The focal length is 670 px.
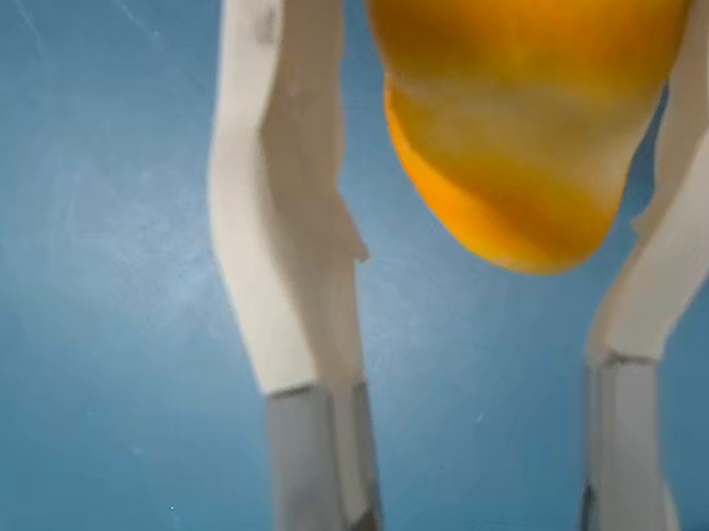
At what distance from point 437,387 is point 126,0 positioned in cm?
11.5

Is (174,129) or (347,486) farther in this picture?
(174,129)

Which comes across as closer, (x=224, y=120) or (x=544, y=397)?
(x=224, y=120)

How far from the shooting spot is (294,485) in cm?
6.8

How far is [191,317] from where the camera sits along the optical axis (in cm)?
18.5

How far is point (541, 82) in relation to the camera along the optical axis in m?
0.085

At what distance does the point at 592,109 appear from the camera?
87mm

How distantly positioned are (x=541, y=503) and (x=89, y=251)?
0.135 meters

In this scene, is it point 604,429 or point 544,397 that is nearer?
point 604,429

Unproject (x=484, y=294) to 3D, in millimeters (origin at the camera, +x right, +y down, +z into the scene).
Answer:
(34, 7, 169)

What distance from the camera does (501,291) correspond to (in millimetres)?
167

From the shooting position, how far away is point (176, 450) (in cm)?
20.2

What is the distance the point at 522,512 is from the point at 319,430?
14.5 cm

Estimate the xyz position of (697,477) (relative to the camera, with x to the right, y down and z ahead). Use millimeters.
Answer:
(97, 57, 180)

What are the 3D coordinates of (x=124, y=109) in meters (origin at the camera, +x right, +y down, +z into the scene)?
(-0.051, -0.035, 0.166)

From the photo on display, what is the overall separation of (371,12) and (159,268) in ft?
0.344

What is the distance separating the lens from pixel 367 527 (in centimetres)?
6.9

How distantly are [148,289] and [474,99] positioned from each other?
0.117 m

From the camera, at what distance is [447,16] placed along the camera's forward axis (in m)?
0.085

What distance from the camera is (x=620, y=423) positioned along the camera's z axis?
0.065 m
